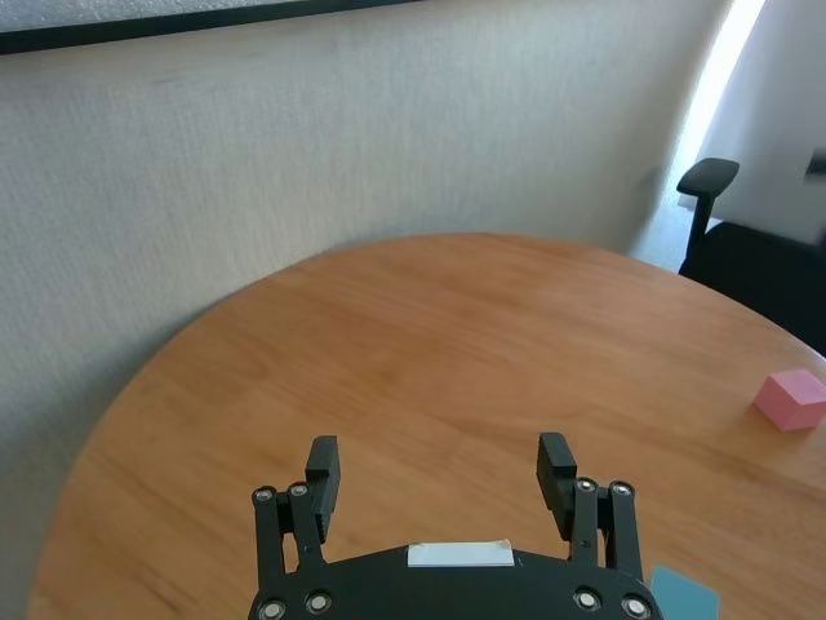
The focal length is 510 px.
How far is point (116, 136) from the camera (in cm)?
38.4
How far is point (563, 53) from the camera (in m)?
0.736
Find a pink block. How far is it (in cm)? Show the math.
Pixel: (793, 394)
Endpoints: (774, 421), (813, 376)
Size in the image = sqrt((813 - 774)^2 + (421 - 376)^2) = 60 px
True size ≈ 4.2 cm
Distance = focal length * true size / size in the image = 510 * 4.2 / 60 = 35.7 cm
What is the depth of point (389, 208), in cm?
62.6
